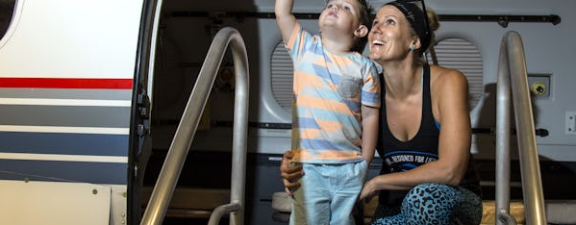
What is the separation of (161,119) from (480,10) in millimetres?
2281

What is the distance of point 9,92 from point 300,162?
1200 millimetres

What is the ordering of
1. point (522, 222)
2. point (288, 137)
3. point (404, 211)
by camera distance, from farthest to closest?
point (288, 137), point (522, 222), point (404, 211)

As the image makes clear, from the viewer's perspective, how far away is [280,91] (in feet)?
16.5

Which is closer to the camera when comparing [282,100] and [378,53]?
[378,53]

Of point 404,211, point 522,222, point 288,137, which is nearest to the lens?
point 404,211

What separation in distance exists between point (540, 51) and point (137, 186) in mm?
2928

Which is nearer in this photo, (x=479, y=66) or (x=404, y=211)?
(x=404, y=211)

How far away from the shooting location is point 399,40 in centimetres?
299

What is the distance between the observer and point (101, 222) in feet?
9.71

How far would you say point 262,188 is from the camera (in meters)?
5.01

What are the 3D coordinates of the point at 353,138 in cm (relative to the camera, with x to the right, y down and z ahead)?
(26, 11, 298)

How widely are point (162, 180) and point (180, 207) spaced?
2620 mm

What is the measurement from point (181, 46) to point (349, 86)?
245 centimetres

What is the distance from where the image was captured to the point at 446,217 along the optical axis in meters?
2.57

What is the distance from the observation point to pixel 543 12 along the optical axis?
472 centimetres

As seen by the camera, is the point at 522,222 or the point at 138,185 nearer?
the point at 138,185

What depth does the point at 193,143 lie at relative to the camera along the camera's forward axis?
5125 millimetres

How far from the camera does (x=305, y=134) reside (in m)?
2.95

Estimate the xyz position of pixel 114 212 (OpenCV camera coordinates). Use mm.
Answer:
(-666, 388, 2958)

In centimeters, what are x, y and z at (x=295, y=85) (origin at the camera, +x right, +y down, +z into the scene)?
(3, -11, 305)

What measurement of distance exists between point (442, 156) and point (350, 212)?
0.42 meters

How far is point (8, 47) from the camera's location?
3120mm
